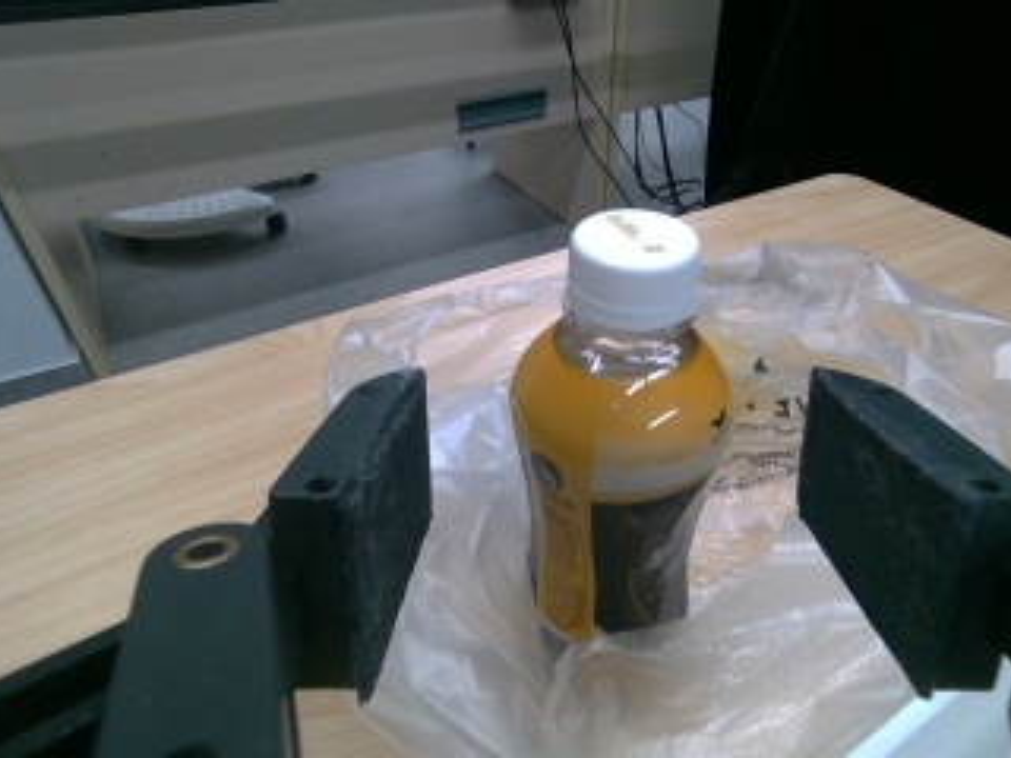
Operator: What's the z-distance of the small bottle from the camera, in cm?
Robot: 15.9 centimetres
Operator: Is the white cap more than 1 centimetre wide, edge to edge? Yes or no?
Robot: Yes
